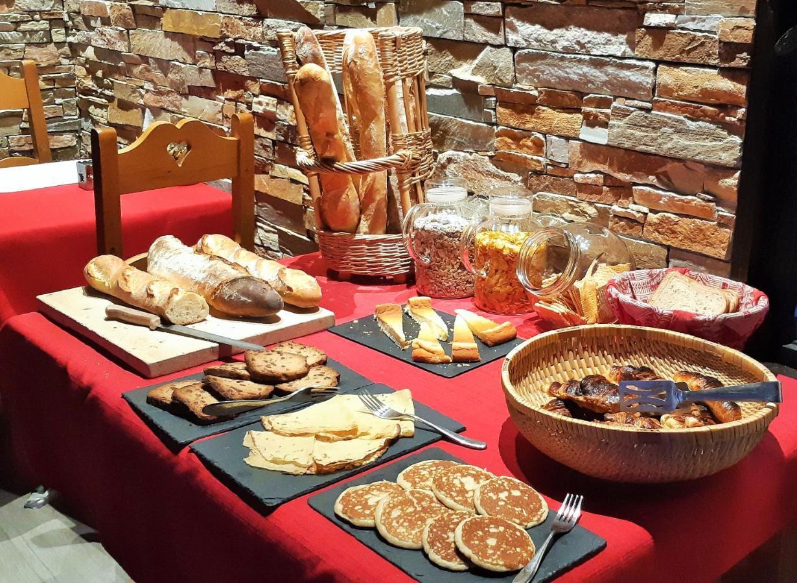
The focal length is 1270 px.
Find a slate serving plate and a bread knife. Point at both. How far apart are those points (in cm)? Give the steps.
Slate serving plate: at (298, 485), depth ≈ 182.0 cm
Bread knife: at (172, 328), depth ≈ 230.7 cm
Offset across the image ≈ 34.1 cm
Depth offset = 230.7 − 182.0 = 48.7 cm
Total distance = √(offset across the image² + depth offset²) = √(34.1² + 48.7²) = 59.5 cm
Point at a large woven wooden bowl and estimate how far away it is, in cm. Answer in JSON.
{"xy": [623, 440], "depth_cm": 170.6}
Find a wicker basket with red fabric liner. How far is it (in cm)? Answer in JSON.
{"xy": [685, 322], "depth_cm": 208.0}
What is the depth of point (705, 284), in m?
2.233
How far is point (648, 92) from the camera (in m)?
2.369
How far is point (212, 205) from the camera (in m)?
3.265
